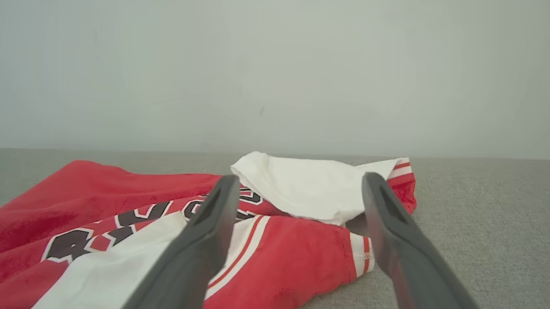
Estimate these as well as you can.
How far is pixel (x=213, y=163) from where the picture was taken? 16.6 in
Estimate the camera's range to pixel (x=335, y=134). 21.6 in
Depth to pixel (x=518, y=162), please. 14.1 in
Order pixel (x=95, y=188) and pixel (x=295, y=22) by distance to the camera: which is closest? pixel (x=95, y=188)
